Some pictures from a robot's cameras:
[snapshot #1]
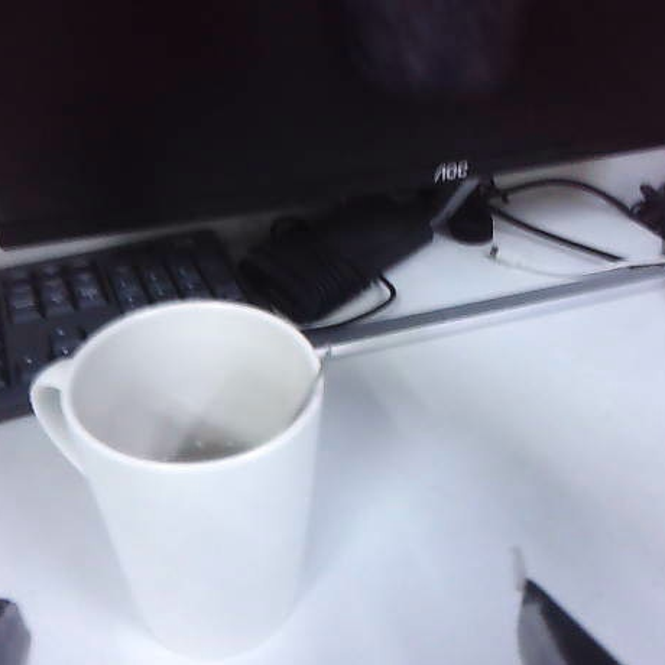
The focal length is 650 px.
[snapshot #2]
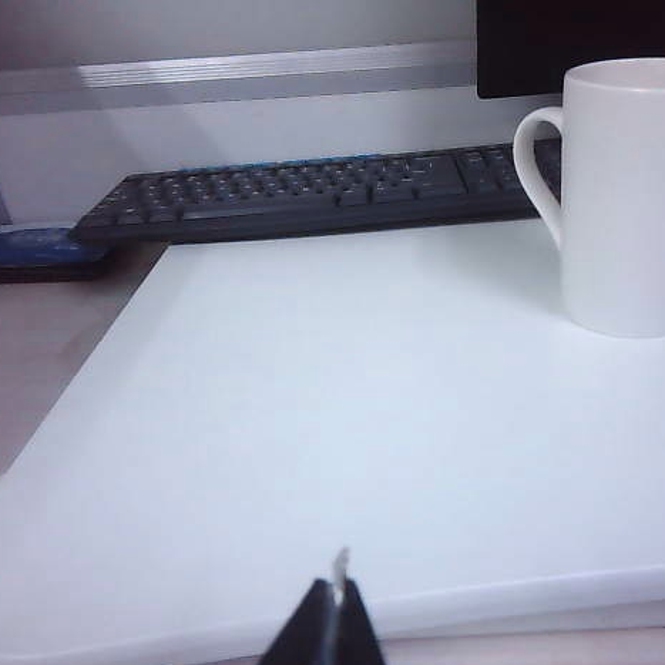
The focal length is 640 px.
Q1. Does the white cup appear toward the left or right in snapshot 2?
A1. right

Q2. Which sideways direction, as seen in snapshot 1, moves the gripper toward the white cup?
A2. left

